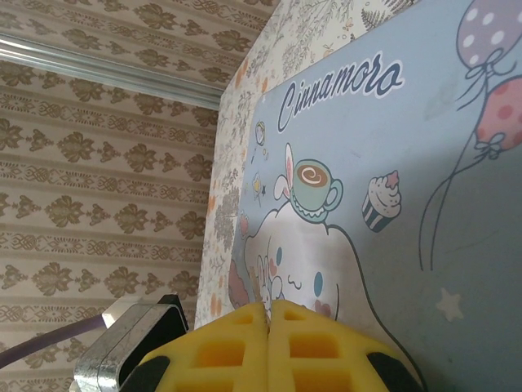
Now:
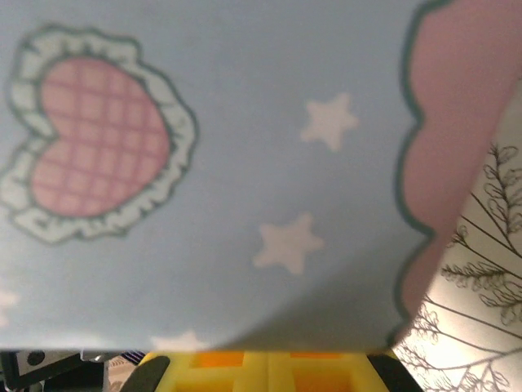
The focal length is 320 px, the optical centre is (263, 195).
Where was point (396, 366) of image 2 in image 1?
on the gripper
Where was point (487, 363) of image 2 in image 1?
out of view
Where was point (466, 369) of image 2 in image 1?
out of view
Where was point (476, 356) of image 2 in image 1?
out of view
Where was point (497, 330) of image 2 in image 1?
out of view
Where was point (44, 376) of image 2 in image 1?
out of view
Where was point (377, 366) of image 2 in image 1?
on the gripper
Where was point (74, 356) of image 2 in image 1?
out of view
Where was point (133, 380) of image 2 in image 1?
on the gripper
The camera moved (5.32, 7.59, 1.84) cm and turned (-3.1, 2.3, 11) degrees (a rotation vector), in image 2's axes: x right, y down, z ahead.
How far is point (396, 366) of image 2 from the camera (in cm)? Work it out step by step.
Same point in image 1: it moves with the camera, so can't triangulate
Depth by eye ≈ 5.9 cm
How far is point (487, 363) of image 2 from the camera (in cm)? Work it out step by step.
Same point in image 1: out of view, so can't triangulate
Depth by eye ≈ 8.1 cm
